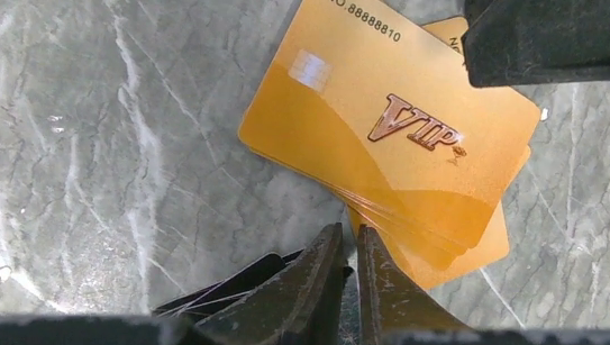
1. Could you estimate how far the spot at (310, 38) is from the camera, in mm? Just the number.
138
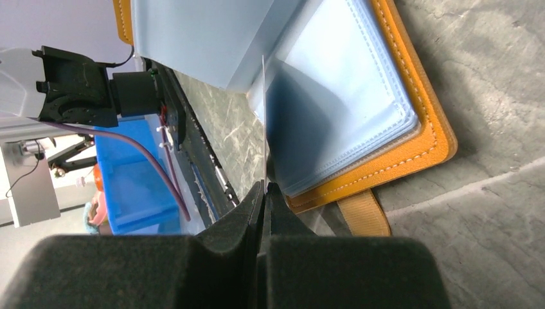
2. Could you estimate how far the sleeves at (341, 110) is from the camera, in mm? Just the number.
104
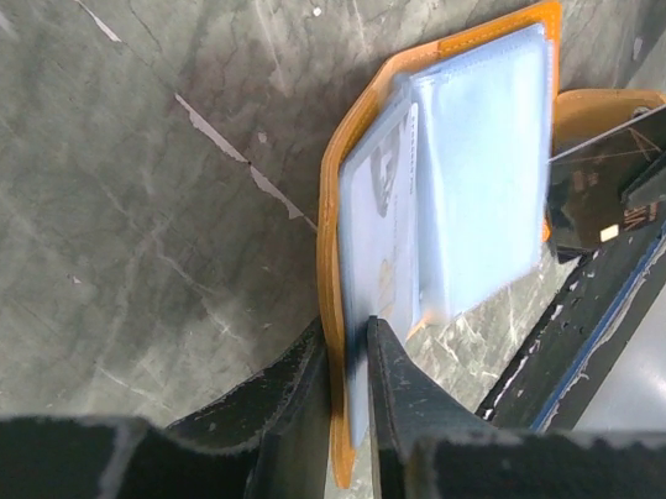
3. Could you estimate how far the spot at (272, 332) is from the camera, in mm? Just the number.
173
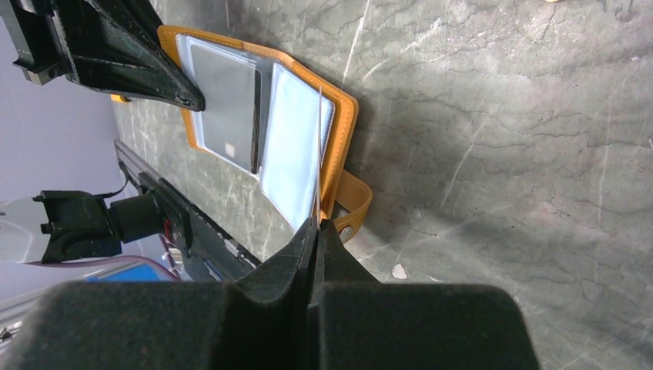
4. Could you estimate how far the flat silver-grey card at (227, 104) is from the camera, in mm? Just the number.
229
